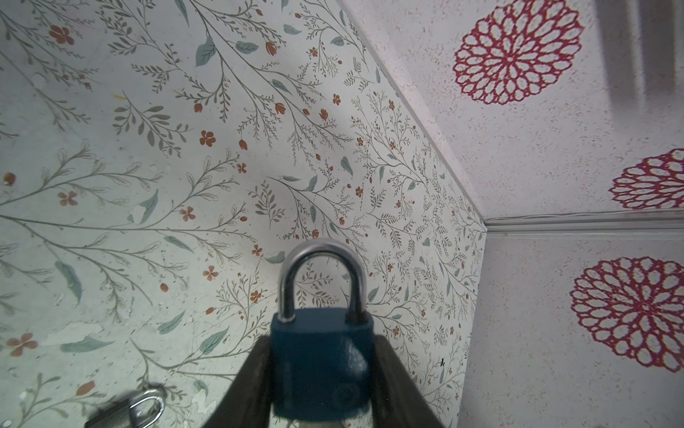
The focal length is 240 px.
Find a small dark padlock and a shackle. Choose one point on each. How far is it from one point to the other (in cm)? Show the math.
Small dark padlock: at (321, 339), depth ≈ 8.0 cm
Shackle: at (317, 247), depth ≈ 8.3 cm
Gap in the image plane ≈ 2.9 cm
Depth gap = 8.3 - 8.0 = 0.3 cm
Total distance = √(gap in the image plane² + depth gap²) = √(2.9² + 0.3²) = 2.9 cm
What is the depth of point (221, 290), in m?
0.261
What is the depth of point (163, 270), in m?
0.230
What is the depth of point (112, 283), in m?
0.208
